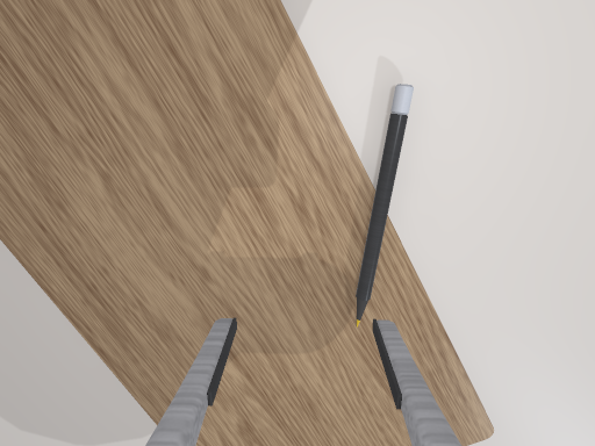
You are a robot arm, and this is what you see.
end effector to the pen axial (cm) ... 8.8
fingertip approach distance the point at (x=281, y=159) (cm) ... 9.9
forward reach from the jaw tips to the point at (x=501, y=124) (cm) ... 9.7
